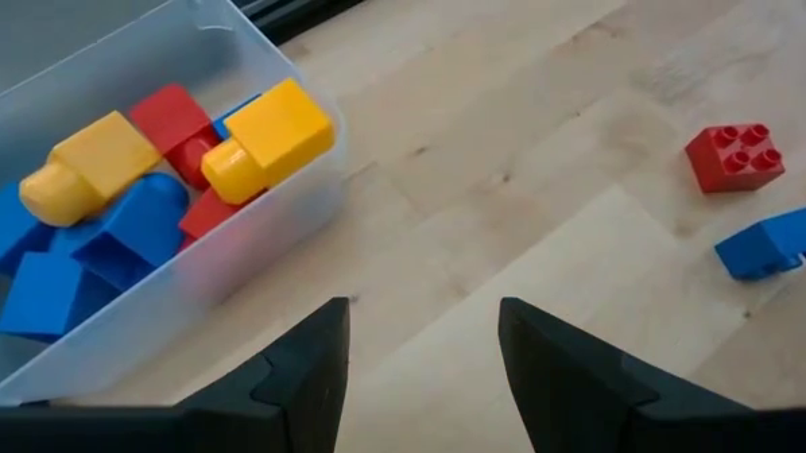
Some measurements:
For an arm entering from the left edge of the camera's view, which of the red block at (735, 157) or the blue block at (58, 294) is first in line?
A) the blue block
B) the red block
A
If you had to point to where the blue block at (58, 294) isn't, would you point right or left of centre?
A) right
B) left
A
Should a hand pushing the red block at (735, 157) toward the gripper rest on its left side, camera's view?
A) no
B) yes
A
